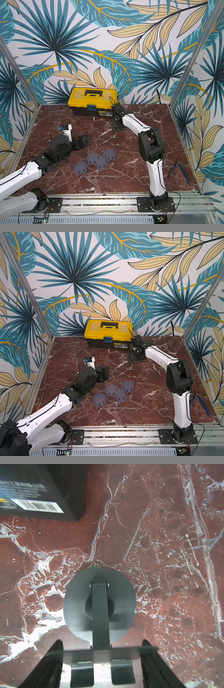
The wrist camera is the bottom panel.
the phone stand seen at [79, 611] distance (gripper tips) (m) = 0.058
